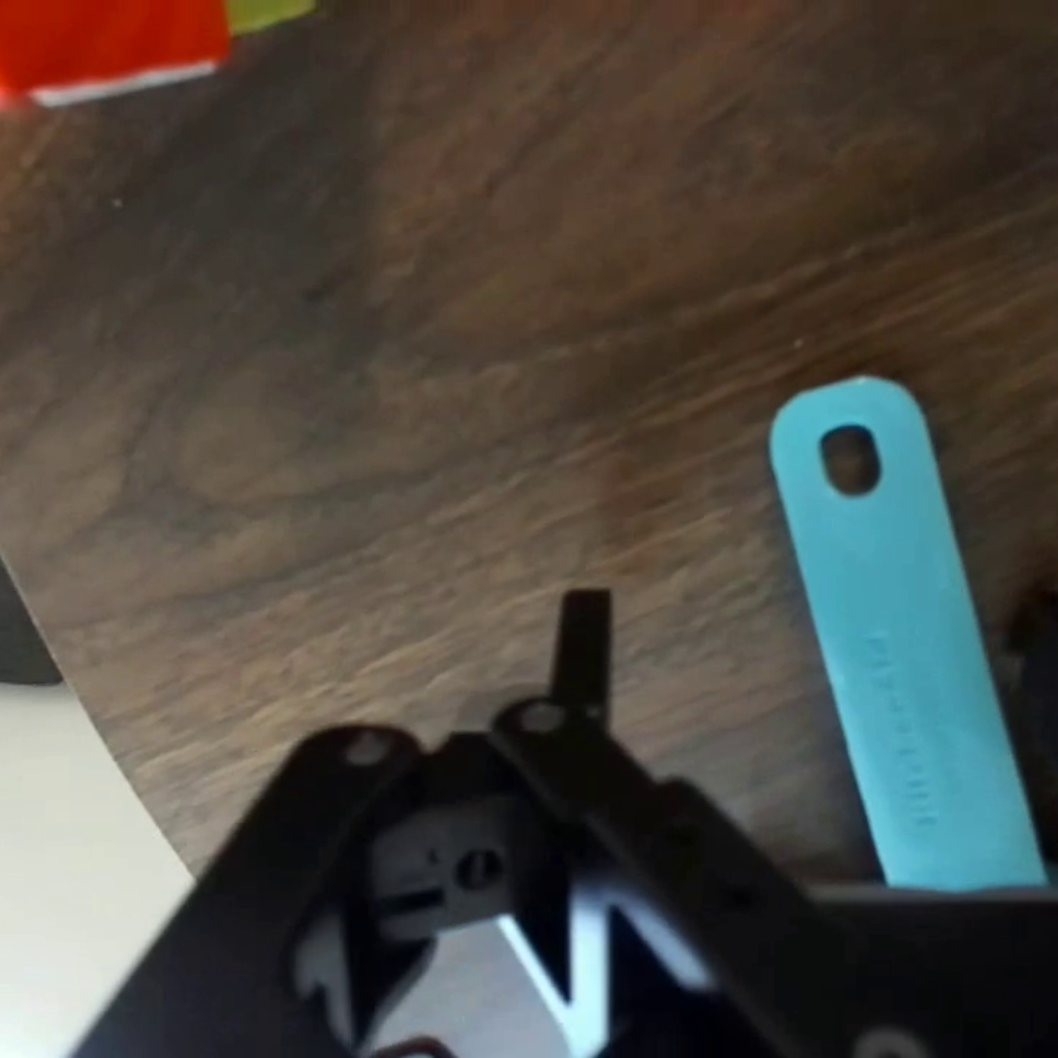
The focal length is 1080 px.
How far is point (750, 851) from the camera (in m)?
0.092
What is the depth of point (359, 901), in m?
0.097
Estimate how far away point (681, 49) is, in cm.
13.7
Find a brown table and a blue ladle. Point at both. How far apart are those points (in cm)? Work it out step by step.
Brown table: pixel (375, 443), depth: about 17.2 cm
Blue ladle: pixel (911, 648), depth: about 15.7 cm
Offset in the image plane: about 8.7 cm
Depth offset = 17.2 - 15.7 = 1.5 cm
Distance = sqrt(offset in the image plane^2 + depth offset^2) = sqrt(8.7^2 + 1.5^2) = 8.8 cm
